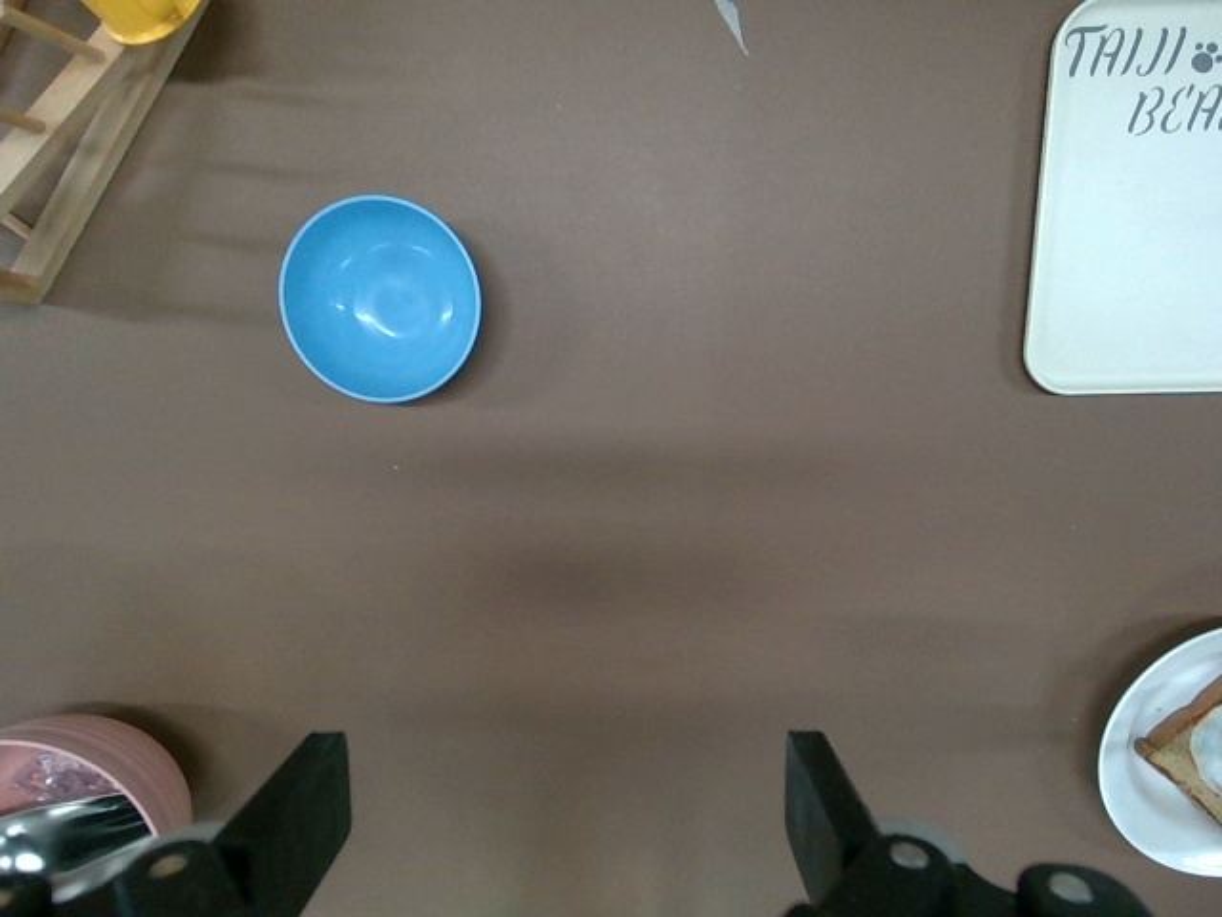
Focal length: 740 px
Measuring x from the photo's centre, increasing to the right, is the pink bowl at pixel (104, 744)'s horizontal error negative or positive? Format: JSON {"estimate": "negative"}
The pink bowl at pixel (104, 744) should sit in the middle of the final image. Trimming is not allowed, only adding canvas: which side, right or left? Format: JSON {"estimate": "left"}
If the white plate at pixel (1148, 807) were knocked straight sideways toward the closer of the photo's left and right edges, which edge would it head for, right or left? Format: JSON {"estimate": "right"}
